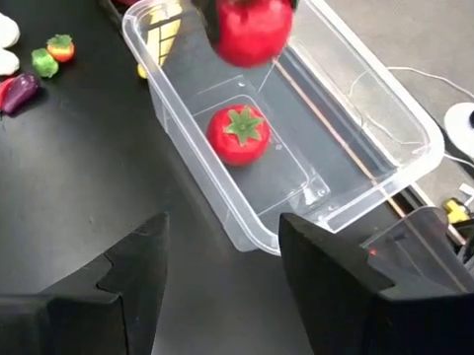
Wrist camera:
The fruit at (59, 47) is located 0.40 m from the end effector's fingertips.
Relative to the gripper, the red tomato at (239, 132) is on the right.
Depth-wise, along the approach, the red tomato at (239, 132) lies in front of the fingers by 0.24 m.
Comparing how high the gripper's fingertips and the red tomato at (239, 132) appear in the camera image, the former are lower.
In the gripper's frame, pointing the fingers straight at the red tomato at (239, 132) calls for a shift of 0.03 m right and 0.02 m down.
